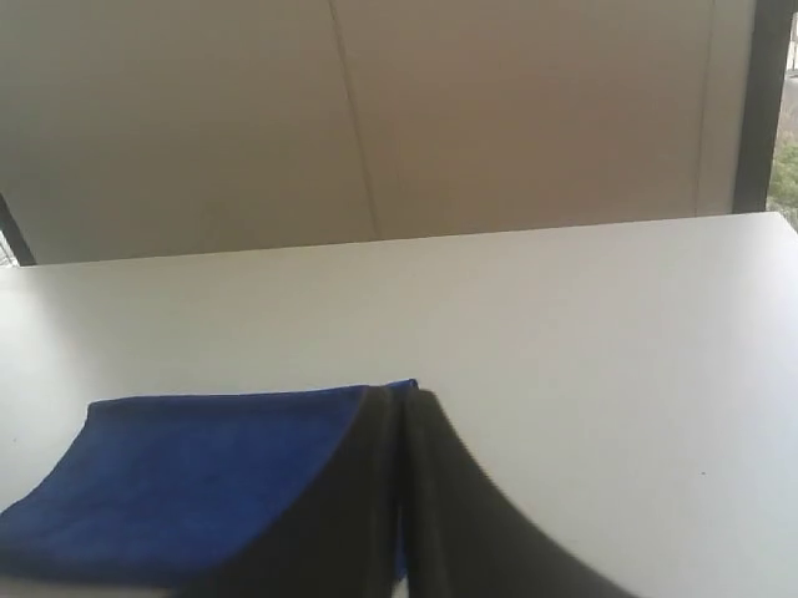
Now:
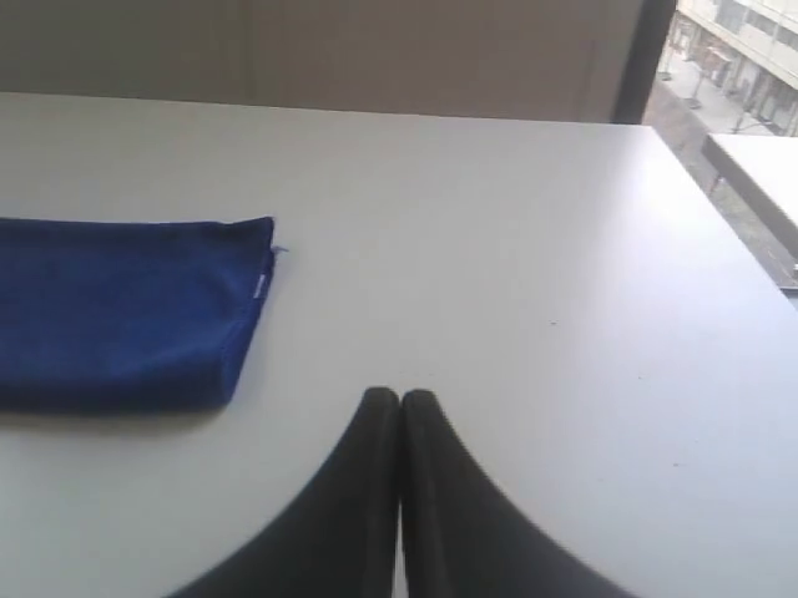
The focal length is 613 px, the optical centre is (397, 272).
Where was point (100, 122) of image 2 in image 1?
[259, 280]
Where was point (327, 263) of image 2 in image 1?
[470, 417]
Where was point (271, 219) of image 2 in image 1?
[415, 379]
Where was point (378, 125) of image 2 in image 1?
[498, 249]
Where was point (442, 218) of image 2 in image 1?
[572, 354]
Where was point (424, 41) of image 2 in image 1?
[532, 157]
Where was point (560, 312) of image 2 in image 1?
[707, 460]
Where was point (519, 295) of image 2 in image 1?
[662, 442]
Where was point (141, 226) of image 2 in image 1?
[307, 394]
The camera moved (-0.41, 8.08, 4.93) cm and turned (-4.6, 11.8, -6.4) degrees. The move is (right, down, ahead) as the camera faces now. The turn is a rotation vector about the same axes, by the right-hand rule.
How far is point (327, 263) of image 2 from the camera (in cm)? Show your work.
Same point in image 1: (470, 417)
Lens distortion: small
With the camera's turn undone = (470, 417) rotated by (4.6, -11.8, 6.4) degrees = (330, 366)
Parallax in y = 366 - 263 = 103 px
Pixels from centre = 366 - 272 = 94 px
Depth = (focal length * move down - pixels from centre * move ahead) / parallax = (613 * 8.08 - 94 * 4.93) / 103 = (4953.04 - 463.42) / 103 = 4489.62 / 103 = 43.6 cm
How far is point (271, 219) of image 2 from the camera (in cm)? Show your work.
Same point in image 1: (415, 379)
Lens distortion: small
With the camera's turn undone = (415, 379) rotated by (4.6, -11.8, 6.4) degrees = (279, 324)
Parallax in y = 324 - 219 = 105 px
Pixels from centre = 324 - 272 = 52 px
Depth = (focal length * move down - pixels from centre * move ahead) / parallax = (613 * 8.08 - 52 * 4.93) / 105 = (4953.04 - 256.36) / 105 = 4696.68 / 105 = 44.7 cm
